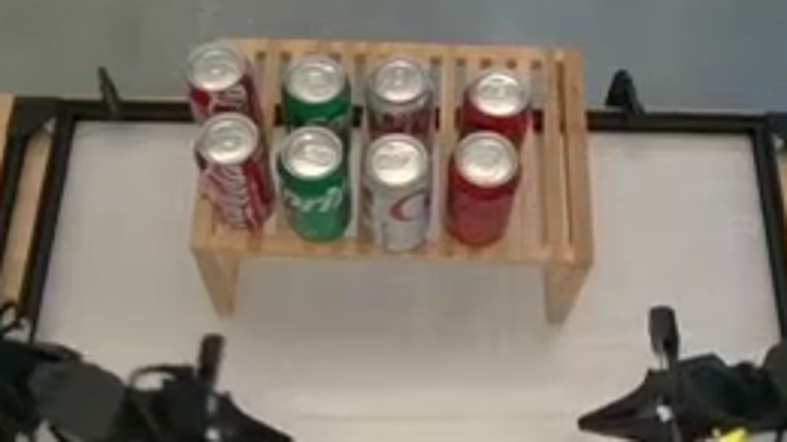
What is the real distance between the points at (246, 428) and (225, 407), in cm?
3.0
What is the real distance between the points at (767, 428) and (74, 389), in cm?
57.5
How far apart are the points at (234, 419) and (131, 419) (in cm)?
9.1
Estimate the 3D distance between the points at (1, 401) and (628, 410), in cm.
54.1
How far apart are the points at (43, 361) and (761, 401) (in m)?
0.617
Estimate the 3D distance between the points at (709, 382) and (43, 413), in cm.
55.2
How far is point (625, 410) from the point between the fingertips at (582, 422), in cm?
3.9
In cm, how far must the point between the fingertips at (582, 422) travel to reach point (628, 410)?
4.1
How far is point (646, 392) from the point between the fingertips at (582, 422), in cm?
6.3
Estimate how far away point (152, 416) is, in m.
0.853
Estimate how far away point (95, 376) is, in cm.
78.8
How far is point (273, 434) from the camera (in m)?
0.896
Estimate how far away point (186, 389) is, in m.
0.821
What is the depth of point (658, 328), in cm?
84.3
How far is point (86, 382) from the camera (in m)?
0.784
